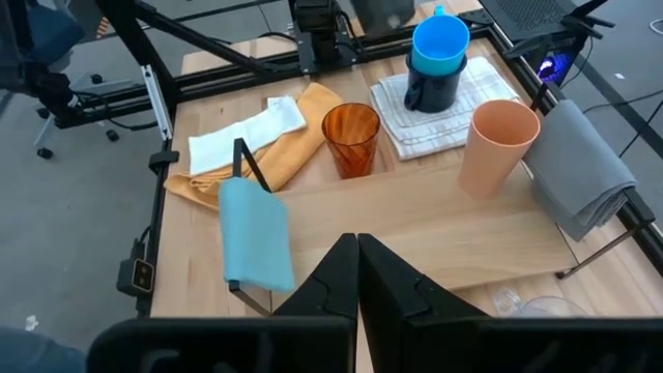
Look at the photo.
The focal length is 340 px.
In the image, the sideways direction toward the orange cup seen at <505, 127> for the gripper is right.
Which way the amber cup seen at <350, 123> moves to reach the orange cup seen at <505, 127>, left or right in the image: right.
